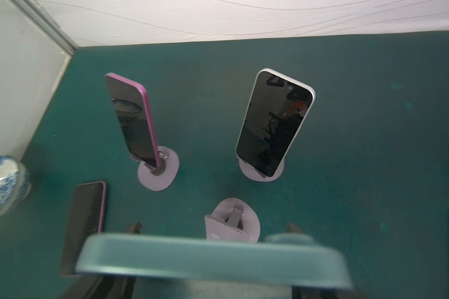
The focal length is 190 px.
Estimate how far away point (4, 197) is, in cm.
38.2
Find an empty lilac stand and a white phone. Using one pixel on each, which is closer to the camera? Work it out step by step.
Empty lilac stand: pixel (250, 217), depth ≈ 32.6 cm
White phone: pixel (272, 123), depth ≈ 24.9 cm
Depths: 24.9 < 32.6
Closer: white phone
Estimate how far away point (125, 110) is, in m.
0.262
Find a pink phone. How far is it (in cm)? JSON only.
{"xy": [134, 121], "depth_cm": 26.6}
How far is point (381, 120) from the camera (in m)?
0.354
